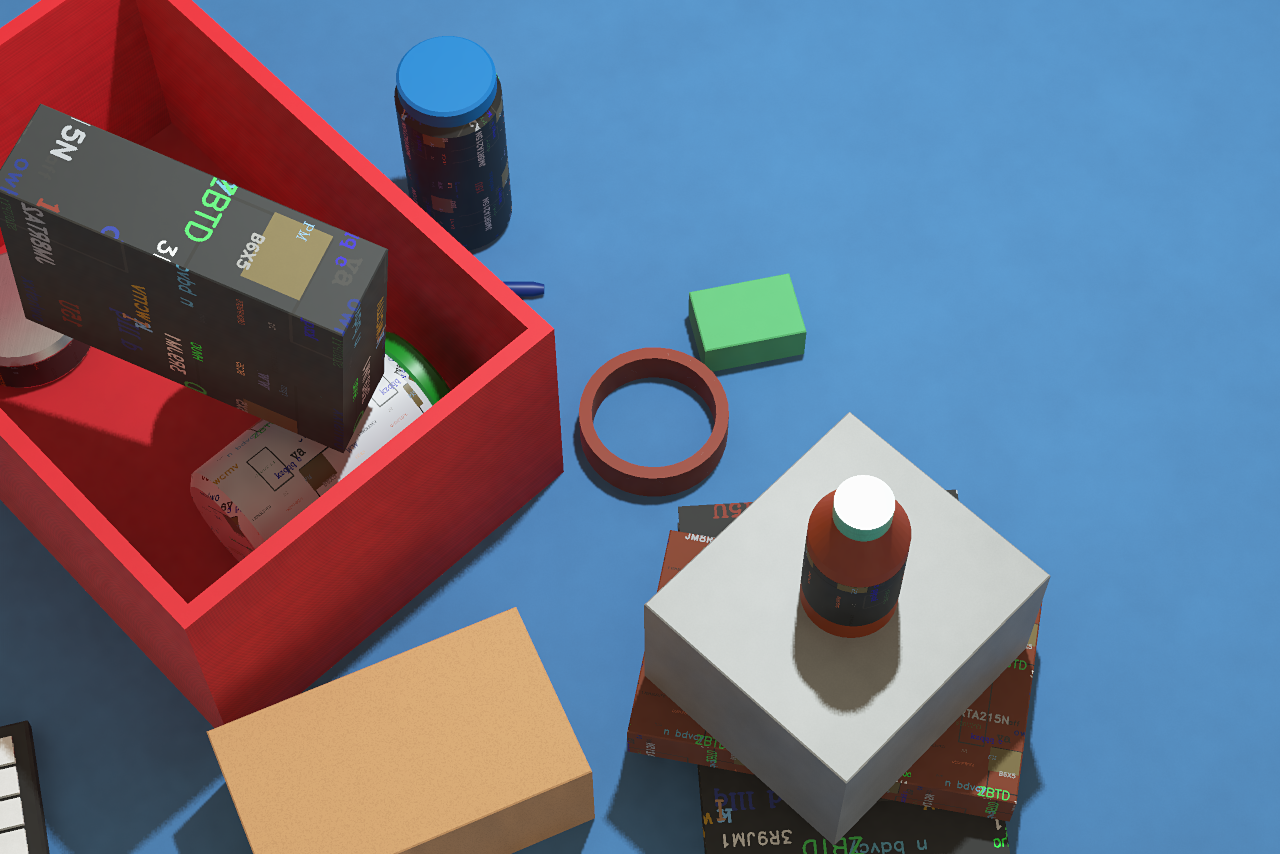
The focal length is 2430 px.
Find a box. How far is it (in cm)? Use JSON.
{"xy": [414, 755], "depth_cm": 131.9}
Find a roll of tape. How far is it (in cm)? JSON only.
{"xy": [653, 368], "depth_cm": 150.9}
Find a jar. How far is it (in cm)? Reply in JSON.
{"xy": [455, 138], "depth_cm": 145.0}
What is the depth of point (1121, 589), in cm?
144.8
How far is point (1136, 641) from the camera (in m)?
1.43
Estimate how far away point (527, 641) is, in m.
1.35
